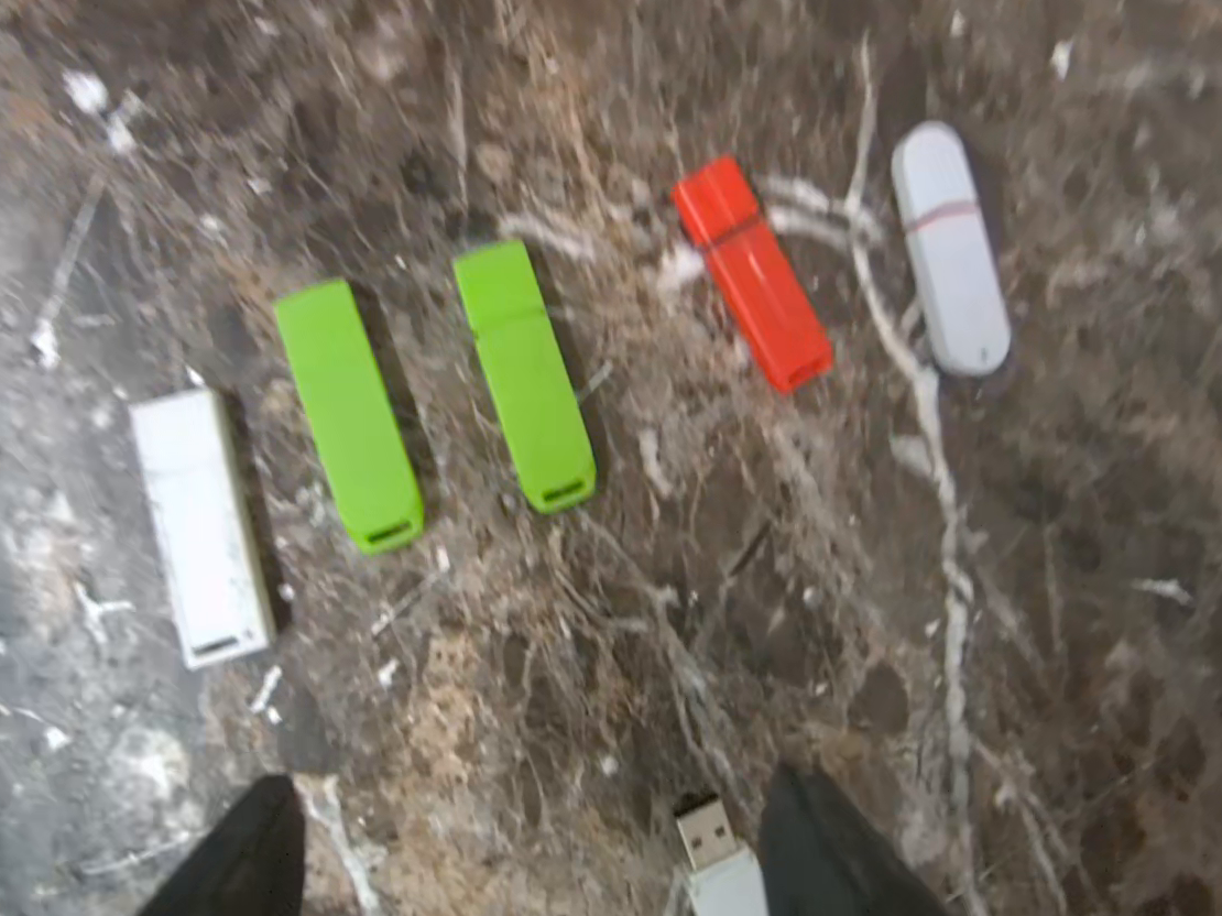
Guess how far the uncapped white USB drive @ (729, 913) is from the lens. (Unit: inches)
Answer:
7 in.
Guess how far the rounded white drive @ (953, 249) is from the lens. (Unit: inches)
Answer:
7 in.
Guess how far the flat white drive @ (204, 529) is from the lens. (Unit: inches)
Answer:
6 in.
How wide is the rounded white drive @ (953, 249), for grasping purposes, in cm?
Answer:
2 cm.
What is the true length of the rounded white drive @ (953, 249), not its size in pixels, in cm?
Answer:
6 cm.
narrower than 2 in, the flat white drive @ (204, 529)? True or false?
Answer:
True.
